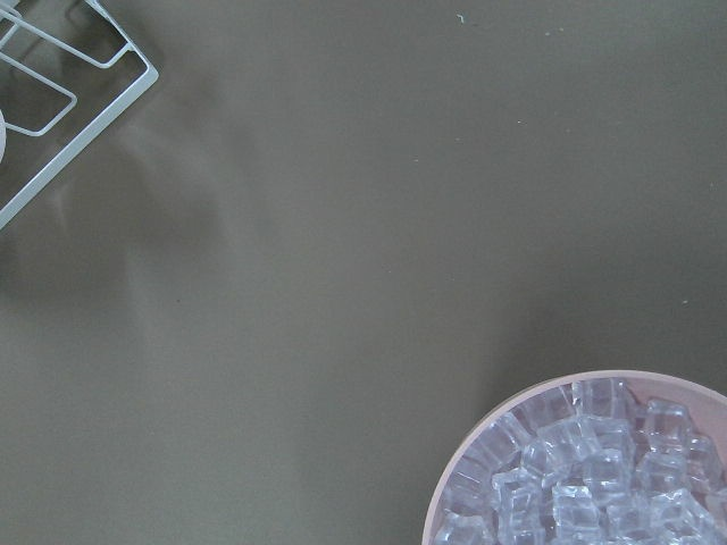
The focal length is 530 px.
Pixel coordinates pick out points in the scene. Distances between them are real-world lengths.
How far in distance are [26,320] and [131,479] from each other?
0.476 feet

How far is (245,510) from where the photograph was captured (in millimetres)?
377

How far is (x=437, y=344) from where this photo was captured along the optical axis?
36.6cm

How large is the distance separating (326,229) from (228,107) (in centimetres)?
11.7

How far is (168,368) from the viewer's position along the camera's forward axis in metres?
0.387

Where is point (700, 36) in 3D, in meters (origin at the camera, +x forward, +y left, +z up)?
(0.353, -0.226, 0.161)

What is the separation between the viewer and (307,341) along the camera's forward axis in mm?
377

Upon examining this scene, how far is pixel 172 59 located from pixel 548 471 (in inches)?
15.00

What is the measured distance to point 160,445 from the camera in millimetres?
386

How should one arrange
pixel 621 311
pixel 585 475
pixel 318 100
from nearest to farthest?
pixel 585 475 → pixel 621 311 → pixel 318 100

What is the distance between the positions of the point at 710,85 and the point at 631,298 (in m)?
0.152

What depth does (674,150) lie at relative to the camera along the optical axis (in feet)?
1.158

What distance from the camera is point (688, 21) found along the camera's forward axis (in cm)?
35.4

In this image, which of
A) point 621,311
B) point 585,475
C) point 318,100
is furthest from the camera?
point 318,100

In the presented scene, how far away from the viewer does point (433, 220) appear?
370mm

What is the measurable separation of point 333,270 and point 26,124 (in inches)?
10.40

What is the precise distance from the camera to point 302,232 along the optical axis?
380 mm

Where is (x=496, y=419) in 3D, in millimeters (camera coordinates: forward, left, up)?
(267, -67, -73)

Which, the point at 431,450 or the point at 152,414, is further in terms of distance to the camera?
the point at 152,414

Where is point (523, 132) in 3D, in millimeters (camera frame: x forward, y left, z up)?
(365, -110, 99)

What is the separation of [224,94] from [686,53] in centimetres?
32.3

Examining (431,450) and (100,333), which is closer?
(431,450)

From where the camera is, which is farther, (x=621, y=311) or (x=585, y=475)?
(x=621, y=311)
